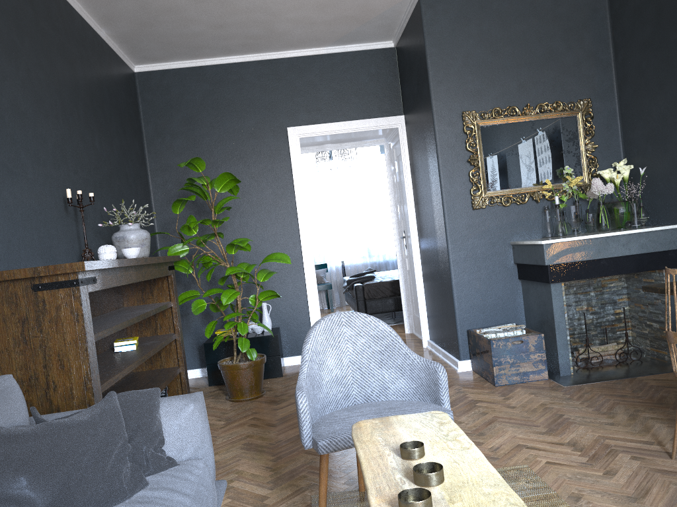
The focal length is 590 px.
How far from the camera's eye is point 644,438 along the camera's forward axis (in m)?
2.86

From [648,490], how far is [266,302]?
3889 millimetres

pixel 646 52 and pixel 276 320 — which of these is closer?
pixel 646 52

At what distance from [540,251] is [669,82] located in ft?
4.76

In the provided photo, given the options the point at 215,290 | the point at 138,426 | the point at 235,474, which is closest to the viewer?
the point at 138,426

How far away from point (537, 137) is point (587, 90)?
562 millimetres

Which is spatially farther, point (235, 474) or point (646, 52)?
point (646, 52)

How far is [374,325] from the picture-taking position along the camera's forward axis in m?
2.62

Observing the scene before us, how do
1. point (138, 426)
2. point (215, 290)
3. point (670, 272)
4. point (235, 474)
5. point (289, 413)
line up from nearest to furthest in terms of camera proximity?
point (138, 426), point (670, 272), point (235, 474), point (289, 413), point (215, 290)

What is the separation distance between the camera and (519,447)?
9.59ft

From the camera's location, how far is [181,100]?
5562 millimetres

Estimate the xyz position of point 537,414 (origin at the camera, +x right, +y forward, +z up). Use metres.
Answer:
(1.15, 3.40, -0.88)

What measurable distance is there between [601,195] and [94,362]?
3956mm

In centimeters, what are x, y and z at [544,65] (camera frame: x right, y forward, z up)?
(163, 463, 156)

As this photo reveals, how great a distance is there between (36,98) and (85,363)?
5.52 ft

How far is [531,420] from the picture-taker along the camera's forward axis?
330 cm

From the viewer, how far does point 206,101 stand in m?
5.58

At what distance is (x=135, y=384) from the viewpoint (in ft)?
12.4

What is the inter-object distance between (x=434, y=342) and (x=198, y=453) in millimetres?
3631

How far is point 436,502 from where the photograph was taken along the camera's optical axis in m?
1.26

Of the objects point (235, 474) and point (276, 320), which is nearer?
point (235, 474)

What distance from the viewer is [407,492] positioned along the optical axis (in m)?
1.26

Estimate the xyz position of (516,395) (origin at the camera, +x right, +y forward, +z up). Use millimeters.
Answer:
(1157, 3822, -864)
